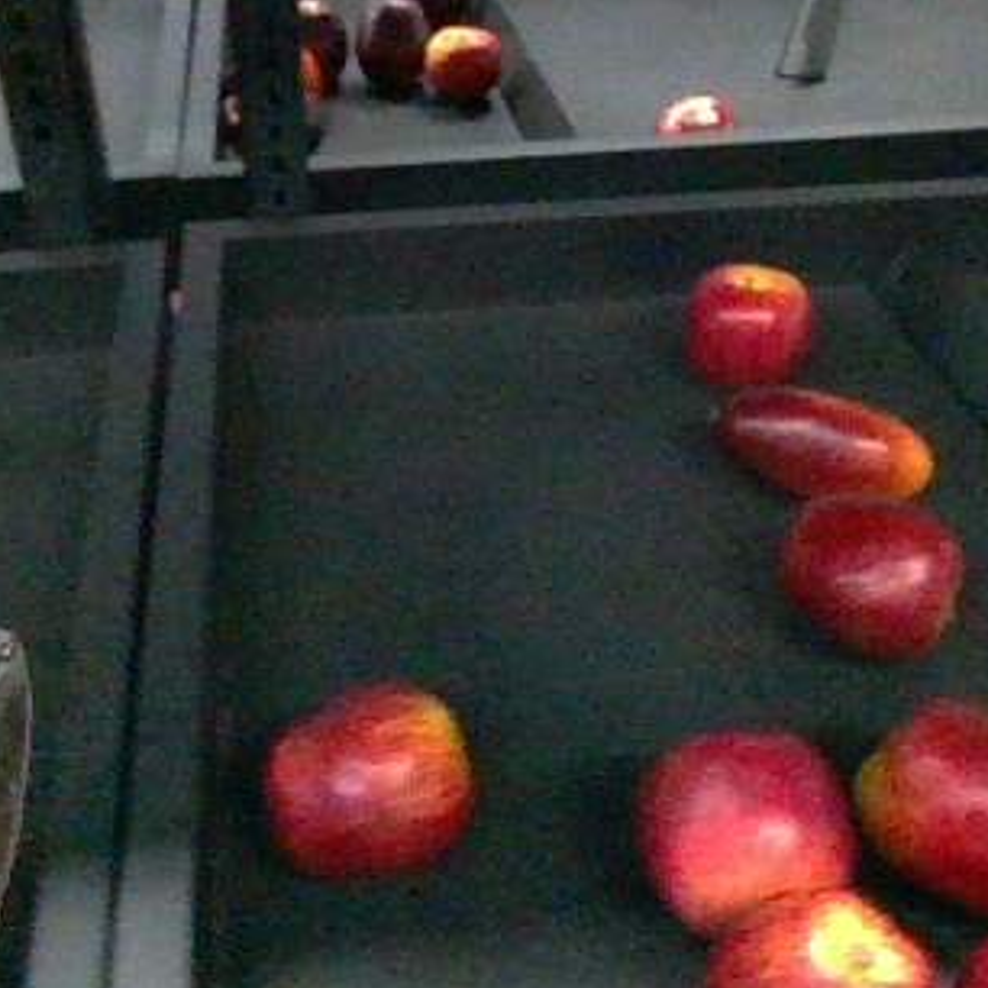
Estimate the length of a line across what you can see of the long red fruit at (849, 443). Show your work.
Actual span ≈ 11.6 cm
Opposite edges: (724, 443), (925, 443)
Span in the image = 925 − 724 = 201 px
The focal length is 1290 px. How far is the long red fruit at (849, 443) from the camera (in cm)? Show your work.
Depth = focal length × actual span ÷ span in the image = 1290 × 11.6 ÷ 201 = 74.4 cm
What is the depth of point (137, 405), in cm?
73.2
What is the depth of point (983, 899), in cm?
51.0
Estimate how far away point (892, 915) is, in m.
0.53
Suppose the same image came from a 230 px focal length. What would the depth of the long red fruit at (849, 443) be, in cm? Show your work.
Depth = focal length × actual span ÷ span in the image = 230 × 11.6 ÷ 201 = 13.3 cm
